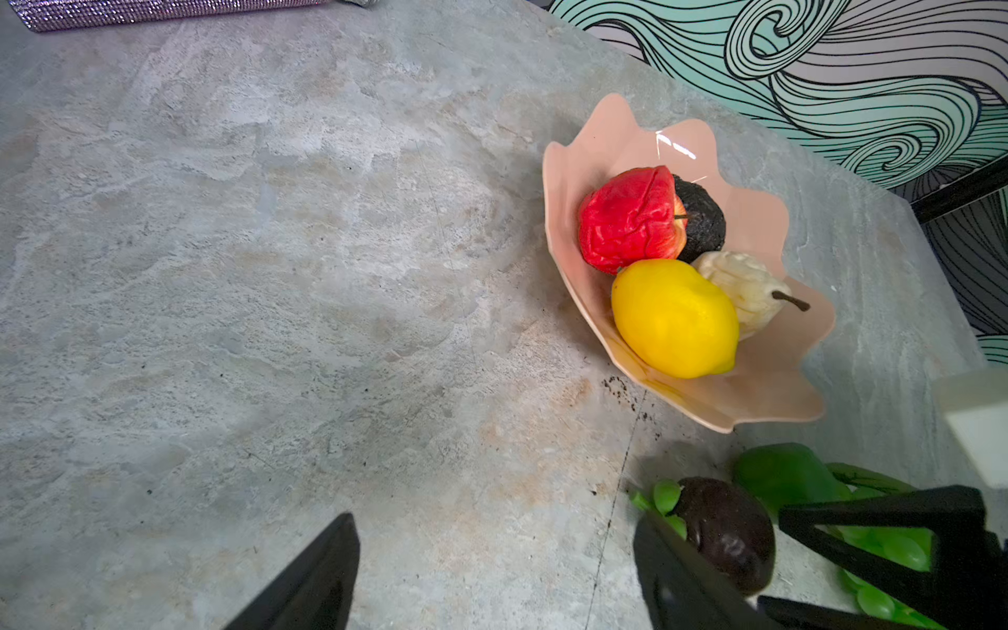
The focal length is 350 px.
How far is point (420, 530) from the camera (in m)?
0.187
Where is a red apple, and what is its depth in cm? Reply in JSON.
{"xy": [628, 218], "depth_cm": 23.7}
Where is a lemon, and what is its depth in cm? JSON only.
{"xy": [673, 319], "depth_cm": 21.6}
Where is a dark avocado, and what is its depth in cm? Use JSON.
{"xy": [704, 218], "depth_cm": 26.9}
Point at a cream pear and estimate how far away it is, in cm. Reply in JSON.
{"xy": [747, 289], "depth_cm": 22.9}
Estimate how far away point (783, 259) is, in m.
0.409
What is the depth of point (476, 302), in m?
0.248
